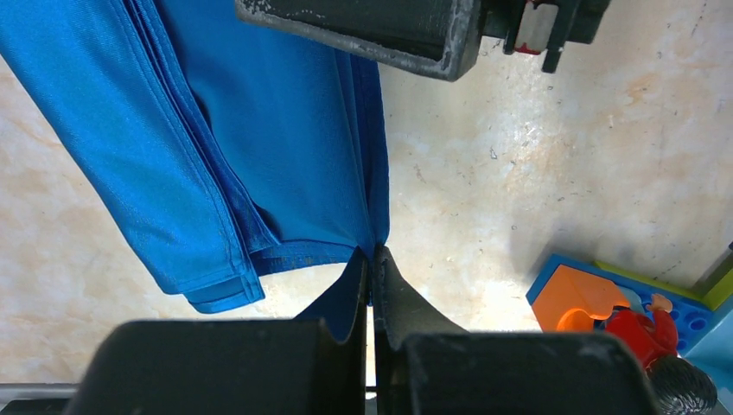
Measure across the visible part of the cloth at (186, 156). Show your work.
Real size ≈ 15.7 cm
Endpoints: (72, 156), (385, 156)
Apparent size = 385 − 72 = 313 px
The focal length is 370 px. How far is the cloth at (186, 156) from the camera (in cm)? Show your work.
Distance = focal length × real size ÷ apparent size = 370 × 15.7 ÷ 313 = 18.6 cm
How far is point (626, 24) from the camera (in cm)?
16.3
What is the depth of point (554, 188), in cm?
19.9
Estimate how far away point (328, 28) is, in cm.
9.8
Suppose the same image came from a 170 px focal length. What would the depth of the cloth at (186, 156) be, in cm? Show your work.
Distance = focal length × real size ÷ apparent size = 170 × 15.7 ÷ 313 = 8.5 cm
